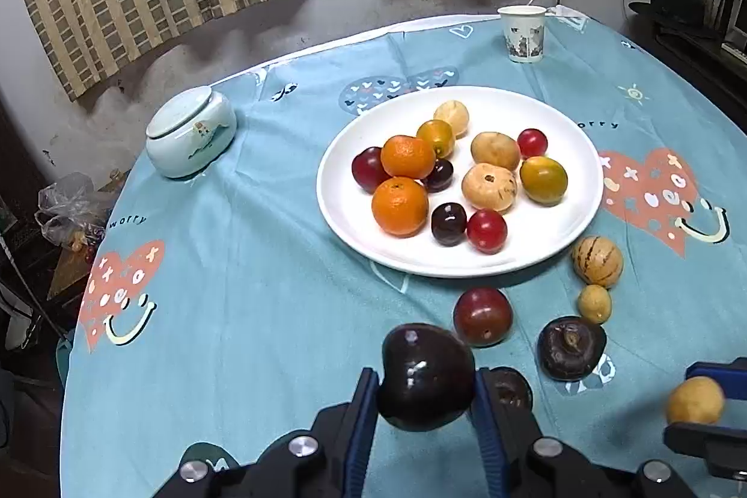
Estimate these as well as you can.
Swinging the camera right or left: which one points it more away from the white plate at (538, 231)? left
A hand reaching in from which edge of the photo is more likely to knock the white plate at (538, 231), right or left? right
